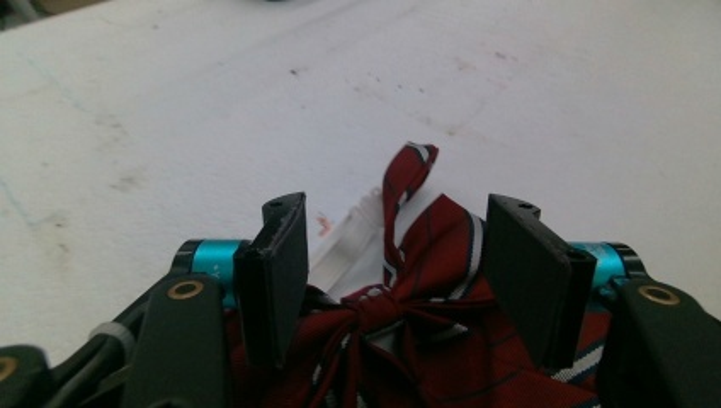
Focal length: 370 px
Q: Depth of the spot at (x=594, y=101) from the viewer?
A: About 22.4 cm.
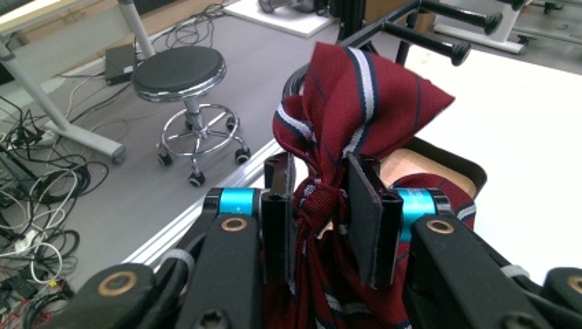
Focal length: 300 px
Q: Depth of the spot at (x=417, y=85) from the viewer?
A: About 10.2 cm.
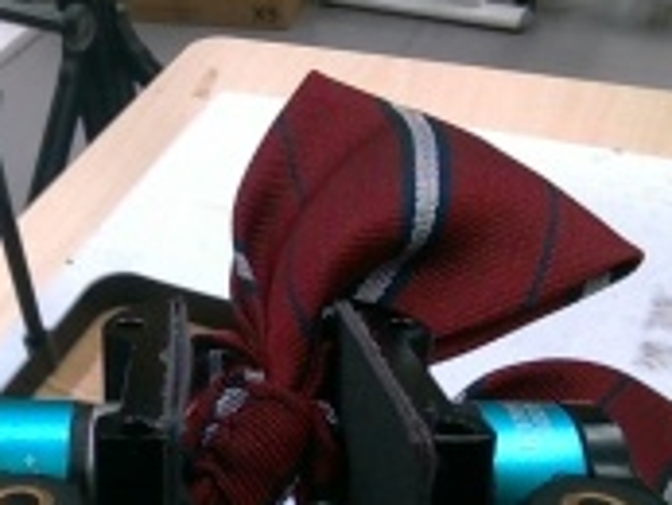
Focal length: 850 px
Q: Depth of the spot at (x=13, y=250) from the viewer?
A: About 32.8 cm.
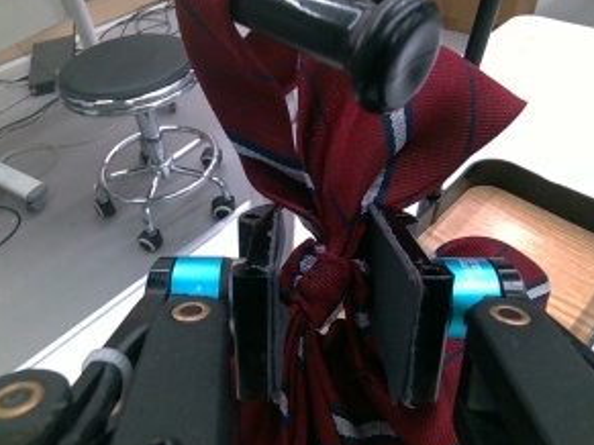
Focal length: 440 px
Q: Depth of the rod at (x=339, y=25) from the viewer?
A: About 7.4 cm.
